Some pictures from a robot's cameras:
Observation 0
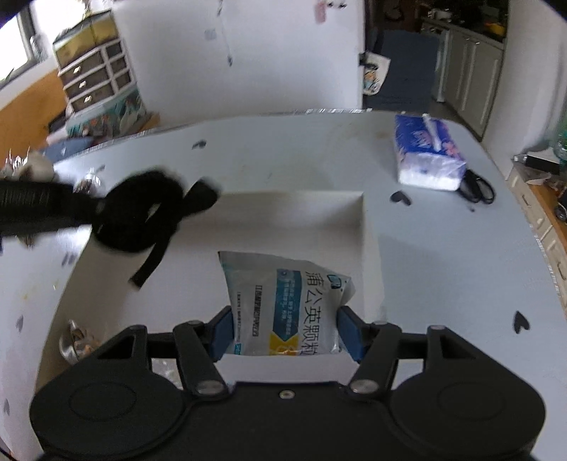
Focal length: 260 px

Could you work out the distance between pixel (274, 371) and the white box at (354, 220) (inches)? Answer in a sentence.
The actual distance between pixel (274, 371) and the white box at (354, 220) is close to 6.7 inches.
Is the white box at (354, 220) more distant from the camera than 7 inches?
Yes
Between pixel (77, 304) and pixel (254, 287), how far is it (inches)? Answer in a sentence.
The distance separating pixel (254, 287) and pixel (77, 304) is roughly 10.2 inches.
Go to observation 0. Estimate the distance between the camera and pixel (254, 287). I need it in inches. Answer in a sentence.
The image puts pixel (254, 287) at a depth of 4.8 inches.
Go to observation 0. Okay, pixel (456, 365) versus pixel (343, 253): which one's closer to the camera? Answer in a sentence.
Weighing pixel (456, 365) against pixel (343, 253) for camera distance, the nearer is pixel (456, 365).
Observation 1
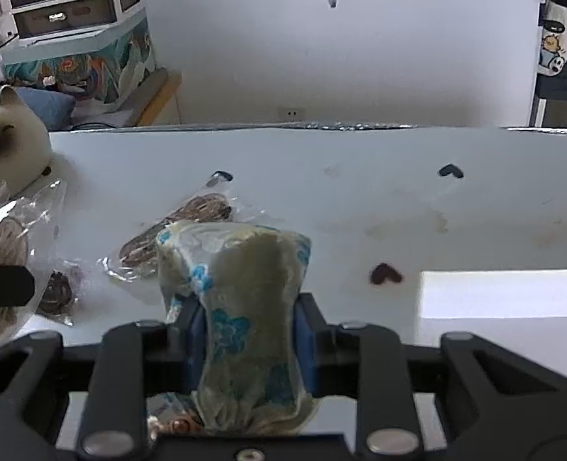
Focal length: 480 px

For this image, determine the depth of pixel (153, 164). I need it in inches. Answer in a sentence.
Seen from the camera, pixel (153, 164) lies at a depth of 22.8 inches.
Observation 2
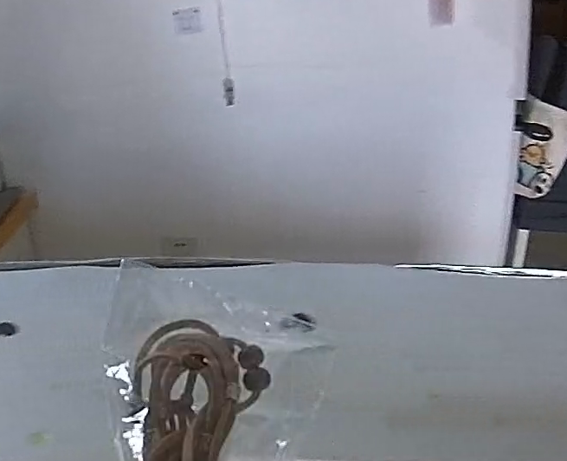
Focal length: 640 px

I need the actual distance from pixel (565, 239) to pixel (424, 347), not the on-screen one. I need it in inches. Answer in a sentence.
Going straight from pixel (565, 239) to pixel (424, 347) covers 62.6 inches.
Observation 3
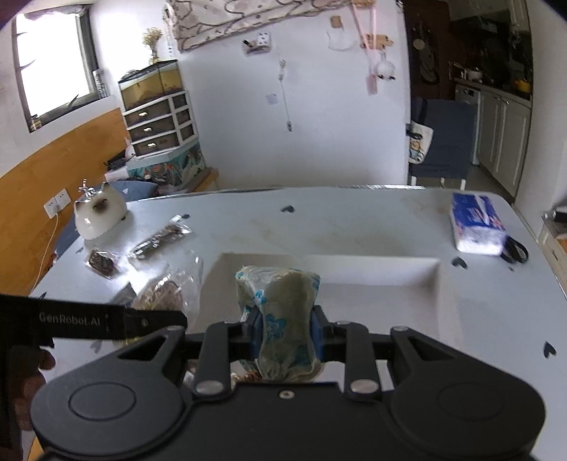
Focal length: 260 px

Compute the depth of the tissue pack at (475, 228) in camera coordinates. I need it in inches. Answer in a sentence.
Along the camera's viewing axis, the tissue pack at (475, 228) is 13.6 inches out.
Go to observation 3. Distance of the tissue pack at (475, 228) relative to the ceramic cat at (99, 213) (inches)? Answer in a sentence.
The estimated distance from the tissue pack at (475, 228) to the ceramic cat at (99, 213) is 34.4 inches.
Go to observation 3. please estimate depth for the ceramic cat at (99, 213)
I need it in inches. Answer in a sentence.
Along the camera's viewing axis, the ceramic cat at (99, 213) is 23.7 inches out.
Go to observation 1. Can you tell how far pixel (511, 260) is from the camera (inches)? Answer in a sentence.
The distance between the lens and pixel (511, 260) is 16.0 inches.
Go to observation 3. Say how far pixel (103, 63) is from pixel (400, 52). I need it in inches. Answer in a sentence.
Taking depth into account, pixel (103, 63) and pixel (400, 52) are 70.3 inches apart.
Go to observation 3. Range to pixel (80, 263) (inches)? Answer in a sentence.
In camera coordinates, pixel (80, 263) has a depth of 21.1 inches.
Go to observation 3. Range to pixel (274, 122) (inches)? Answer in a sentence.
The camera is separated from pixel (274, 122) by 50.6 inches.
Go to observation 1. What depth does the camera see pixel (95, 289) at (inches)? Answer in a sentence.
Pixel (95, 289) has a depth from the camera of 16.8 inches.
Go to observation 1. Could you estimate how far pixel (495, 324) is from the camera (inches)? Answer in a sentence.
The estimated depth of pixel (495, 324) from the camera is 13.8 inches.
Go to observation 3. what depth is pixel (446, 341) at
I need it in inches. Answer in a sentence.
Pixel (446, 341) lies at roughly 10.1 inches from the camera.
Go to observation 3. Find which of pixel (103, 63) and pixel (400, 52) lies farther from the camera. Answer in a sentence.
Ranking pixel (103, 63) and pixel (400, 52) by depth, the farther comes out as pixel (103, 63).
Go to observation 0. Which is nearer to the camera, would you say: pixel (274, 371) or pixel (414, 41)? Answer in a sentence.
Of pixel (274, 371) and pixel (414, 41), the camera is closer to pixel (274, 371).
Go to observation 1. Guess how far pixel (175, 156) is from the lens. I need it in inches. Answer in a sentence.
Pixel (175, 156) appears at a camera distance of 23.2 inches.
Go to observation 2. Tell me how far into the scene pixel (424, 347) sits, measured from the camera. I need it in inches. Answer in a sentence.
Pixel (424, 347) is at a depth of 19.4 inches.
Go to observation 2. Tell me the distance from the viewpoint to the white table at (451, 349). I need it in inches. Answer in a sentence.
The estimated depth of the white table at (451, 349) from the camera is 19.3 inches.
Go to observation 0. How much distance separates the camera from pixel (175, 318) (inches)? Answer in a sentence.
The distance from the camera to pixel (175, 318) is 9.5 inches.
